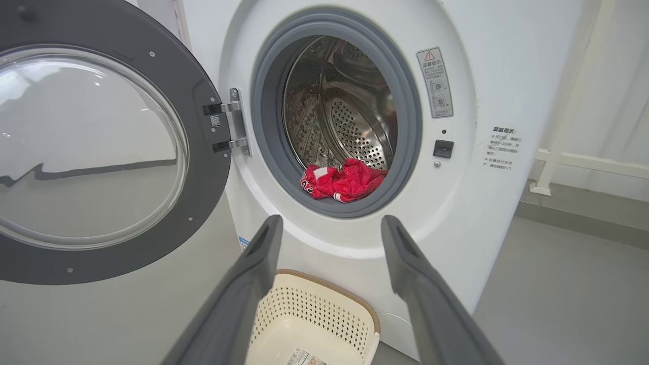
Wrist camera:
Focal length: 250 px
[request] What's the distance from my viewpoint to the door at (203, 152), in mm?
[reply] Approximately 483 millimeters.
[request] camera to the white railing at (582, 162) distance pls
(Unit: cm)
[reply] The camera is 91.1 centimeters from the white railing at (582, 162).
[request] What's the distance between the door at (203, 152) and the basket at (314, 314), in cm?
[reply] 44.2 centimeters
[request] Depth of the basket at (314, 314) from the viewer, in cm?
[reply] 59.9 centimeters.
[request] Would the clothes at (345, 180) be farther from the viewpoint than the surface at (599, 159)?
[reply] No.
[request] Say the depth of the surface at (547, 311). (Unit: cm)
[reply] It's about 62.2 centimeters away.
